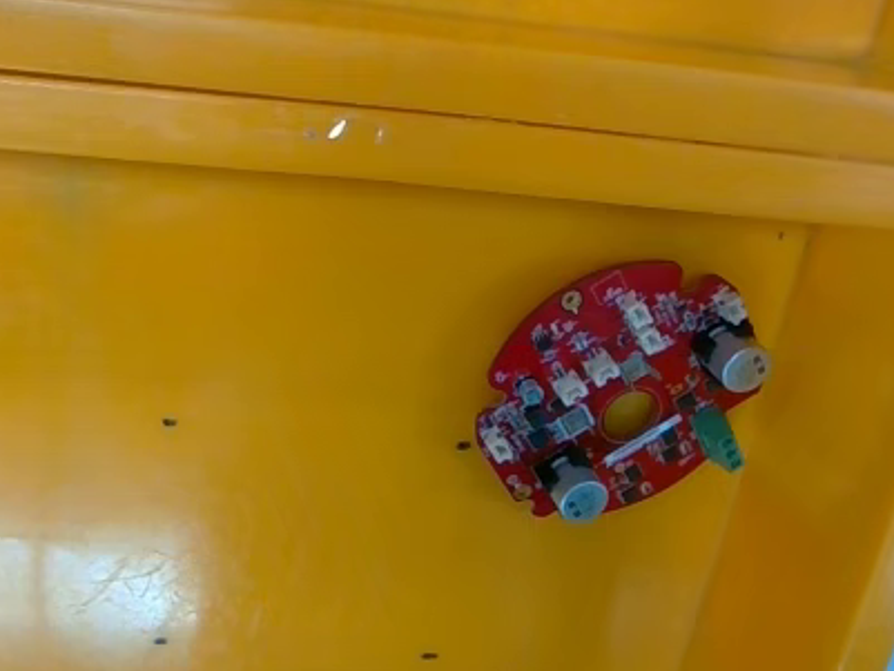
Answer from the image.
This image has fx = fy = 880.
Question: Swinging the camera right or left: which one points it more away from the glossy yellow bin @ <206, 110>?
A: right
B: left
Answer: A

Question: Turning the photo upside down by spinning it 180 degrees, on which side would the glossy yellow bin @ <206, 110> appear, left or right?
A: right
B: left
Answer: A

